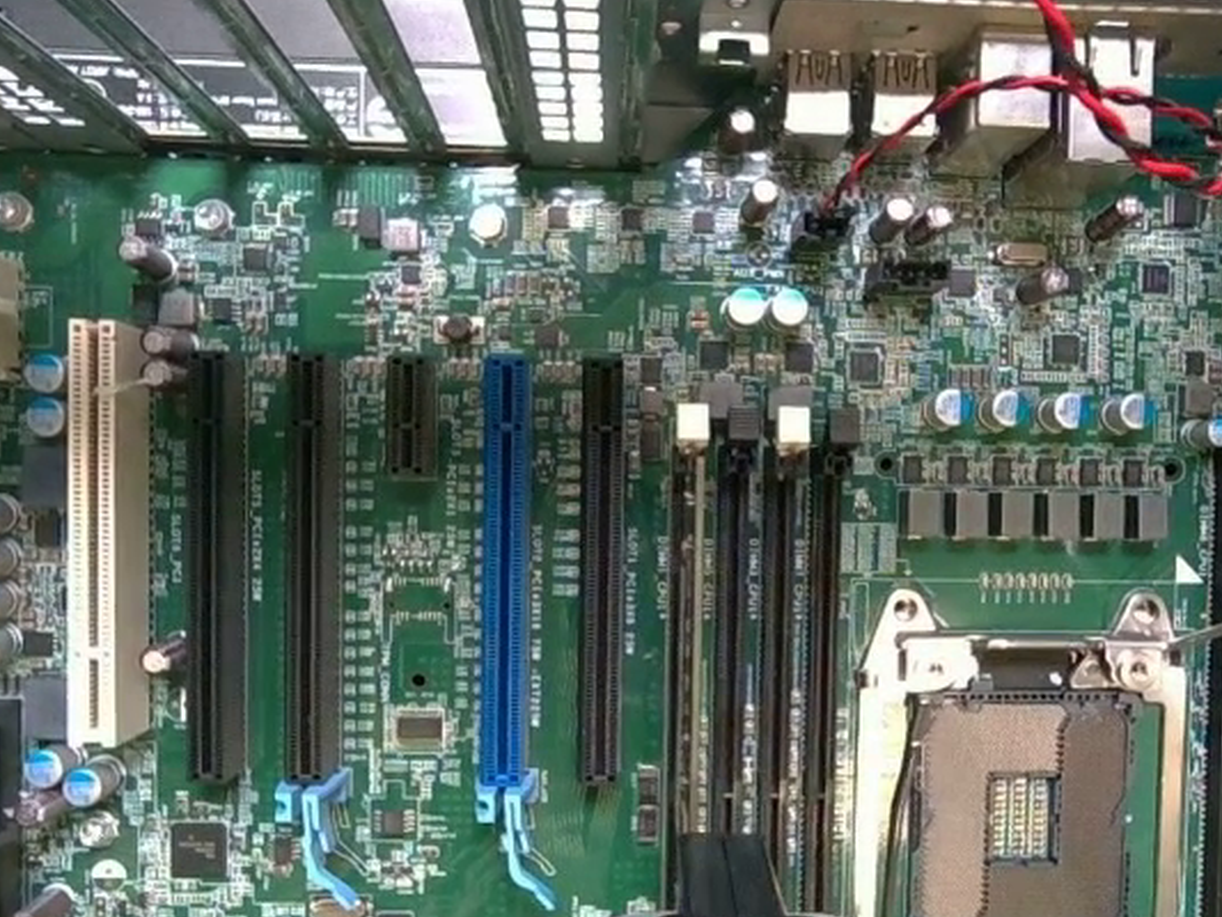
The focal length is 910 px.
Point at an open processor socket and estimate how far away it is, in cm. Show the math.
Location: (1023, 798)
Edge pixels: (856, 790), (1184, 793)
Size in pixels = sqrt((1184 - 856)^2 + (793 - 790)^2) = 328 px
Physical size: about 7.7 cm
Depth = focal length * physical size / size in pixels = 910 * 7.7 / 328 = 21.4 cm
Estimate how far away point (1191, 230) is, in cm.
20.4
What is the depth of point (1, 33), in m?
0.145
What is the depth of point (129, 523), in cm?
18.4
